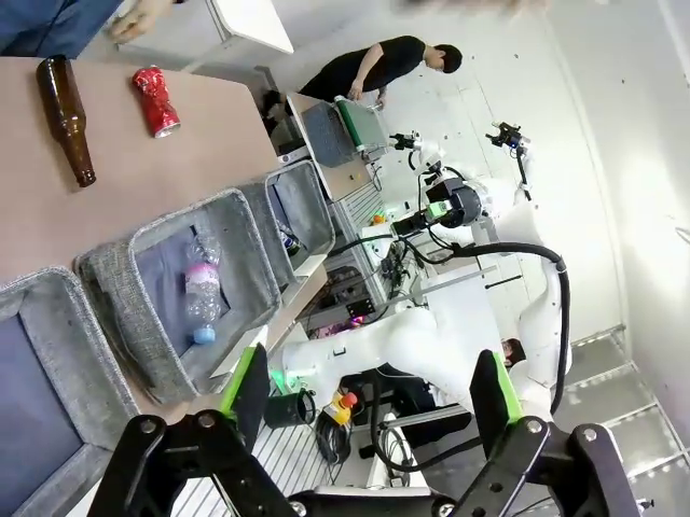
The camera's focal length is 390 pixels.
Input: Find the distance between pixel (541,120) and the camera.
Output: Approximately 265.6 cm
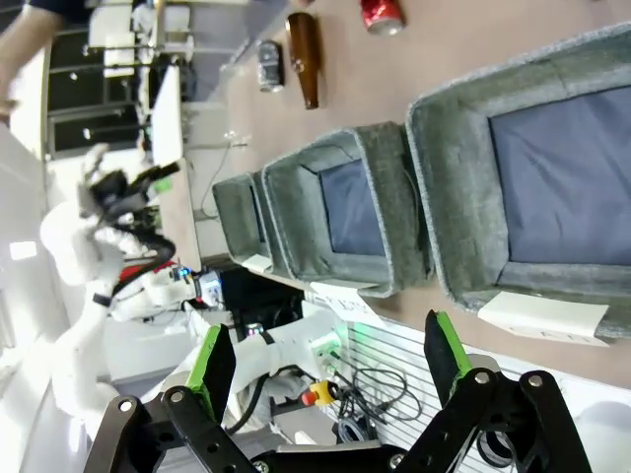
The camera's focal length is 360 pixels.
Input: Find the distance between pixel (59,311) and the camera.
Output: Approximately 418.1 cm
